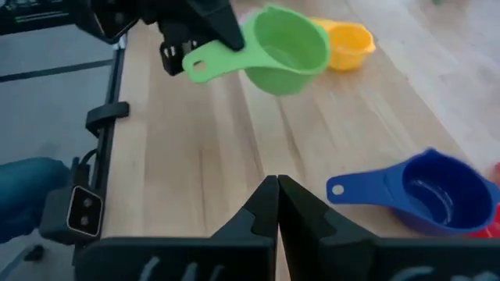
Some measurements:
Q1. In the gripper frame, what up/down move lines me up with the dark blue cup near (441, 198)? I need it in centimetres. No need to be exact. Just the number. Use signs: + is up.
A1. -8

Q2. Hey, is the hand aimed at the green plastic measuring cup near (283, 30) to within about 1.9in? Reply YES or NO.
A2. NO

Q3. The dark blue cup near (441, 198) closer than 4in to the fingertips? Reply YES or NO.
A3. NO

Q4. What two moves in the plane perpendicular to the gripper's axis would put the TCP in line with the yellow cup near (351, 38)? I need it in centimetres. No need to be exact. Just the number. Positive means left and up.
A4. (-13, 7)

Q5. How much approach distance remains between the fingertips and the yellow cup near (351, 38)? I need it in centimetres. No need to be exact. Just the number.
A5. 29

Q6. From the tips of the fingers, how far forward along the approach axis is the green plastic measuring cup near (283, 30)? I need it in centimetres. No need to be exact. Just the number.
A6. 15

